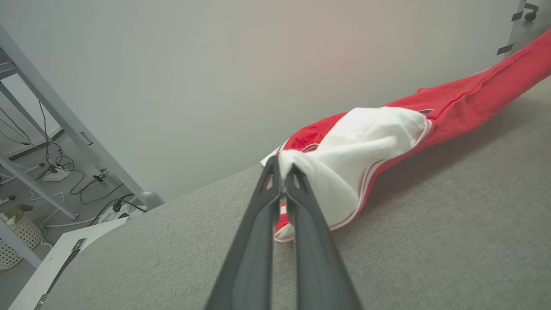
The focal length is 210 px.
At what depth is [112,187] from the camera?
1.153 m

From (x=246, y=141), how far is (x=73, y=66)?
392 mm

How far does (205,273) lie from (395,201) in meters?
0.217

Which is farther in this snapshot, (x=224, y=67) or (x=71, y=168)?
(x=71, y=168)

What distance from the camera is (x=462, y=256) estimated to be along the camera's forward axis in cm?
16.7

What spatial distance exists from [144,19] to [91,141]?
0.312 m

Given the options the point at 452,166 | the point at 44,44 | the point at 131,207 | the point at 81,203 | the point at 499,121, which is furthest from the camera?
the point at 81,203

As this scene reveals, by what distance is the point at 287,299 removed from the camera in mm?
179

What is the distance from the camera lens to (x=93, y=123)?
461mm

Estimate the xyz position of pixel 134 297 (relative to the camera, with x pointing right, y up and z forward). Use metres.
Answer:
(-0.154, -0.165, 0.220)

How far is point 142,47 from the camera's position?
1.334 ft

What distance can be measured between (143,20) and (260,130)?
335 mm

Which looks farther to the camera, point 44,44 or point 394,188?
point 44,44

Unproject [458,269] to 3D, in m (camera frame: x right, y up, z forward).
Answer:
(0.146, -0.099, 0.161)

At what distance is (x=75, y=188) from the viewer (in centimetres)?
126.0

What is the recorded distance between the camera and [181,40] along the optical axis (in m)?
0.416

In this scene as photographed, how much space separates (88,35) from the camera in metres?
0.375

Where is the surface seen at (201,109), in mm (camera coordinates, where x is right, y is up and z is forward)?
(-176, 90, 500)

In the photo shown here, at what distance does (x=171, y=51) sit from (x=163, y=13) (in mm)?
66

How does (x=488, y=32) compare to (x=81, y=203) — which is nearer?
(x=488, y=32)

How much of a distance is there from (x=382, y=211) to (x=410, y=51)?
518 millimetres

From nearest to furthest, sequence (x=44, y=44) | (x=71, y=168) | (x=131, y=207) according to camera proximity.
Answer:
(x=44, y=44) → (x=131, y=207) → (x=71, y=168)

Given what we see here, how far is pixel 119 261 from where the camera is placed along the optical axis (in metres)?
0.270
